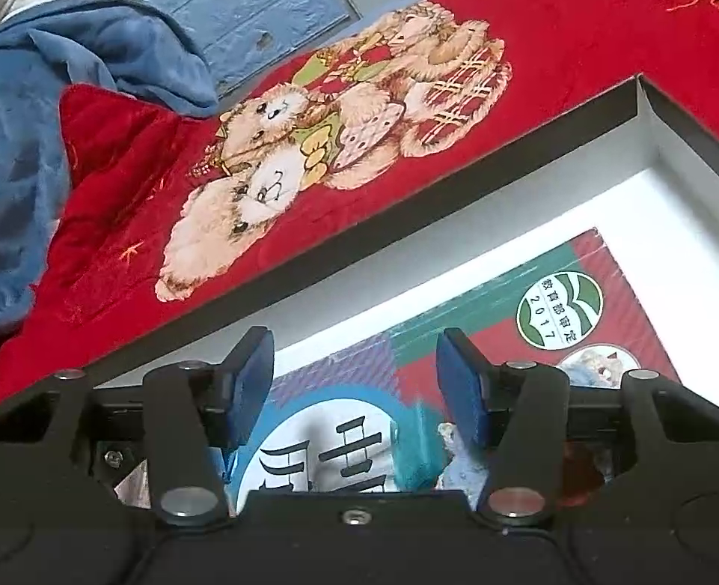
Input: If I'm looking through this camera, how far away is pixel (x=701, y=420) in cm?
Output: 7.4 centimeters.
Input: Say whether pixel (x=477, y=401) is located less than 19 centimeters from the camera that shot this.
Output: Yes.
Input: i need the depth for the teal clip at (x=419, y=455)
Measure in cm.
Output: 17.6 centimeters.
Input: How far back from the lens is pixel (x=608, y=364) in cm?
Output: 15.6 centimeters.
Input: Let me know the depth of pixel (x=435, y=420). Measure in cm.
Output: 18.1 centimeters.
